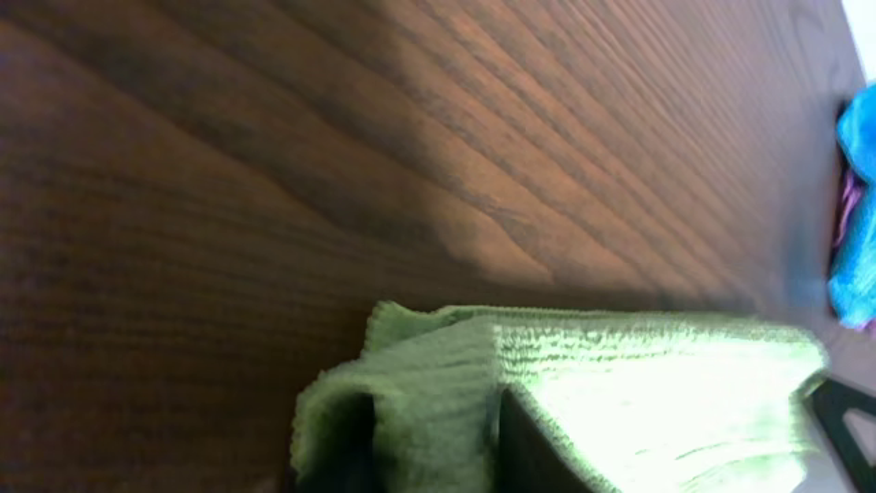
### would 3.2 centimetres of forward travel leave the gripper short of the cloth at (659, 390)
Yep

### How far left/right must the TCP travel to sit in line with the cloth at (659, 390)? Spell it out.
Eight centimetres right

